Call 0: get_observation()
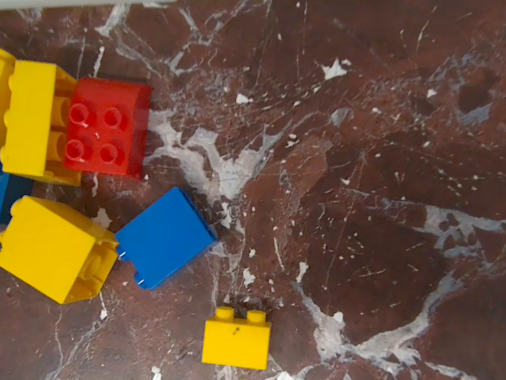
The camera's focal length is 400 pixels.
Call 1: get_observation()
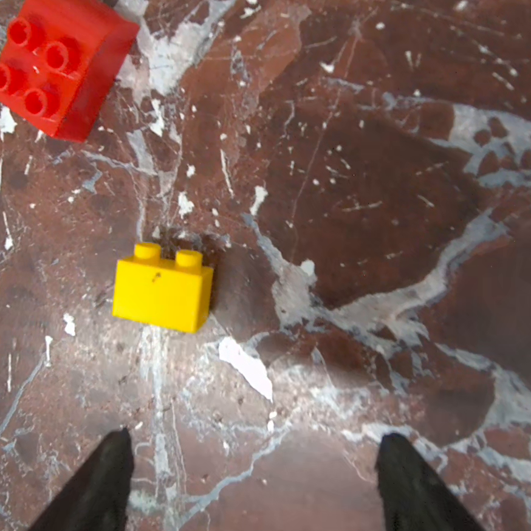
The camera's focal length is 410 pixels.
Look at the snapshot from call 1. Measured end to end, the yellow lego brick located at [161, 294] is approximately 0.034 m.
